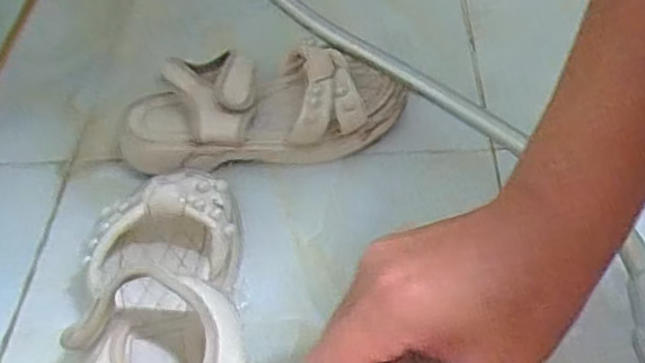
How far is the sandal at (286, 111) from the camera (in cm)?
49.5
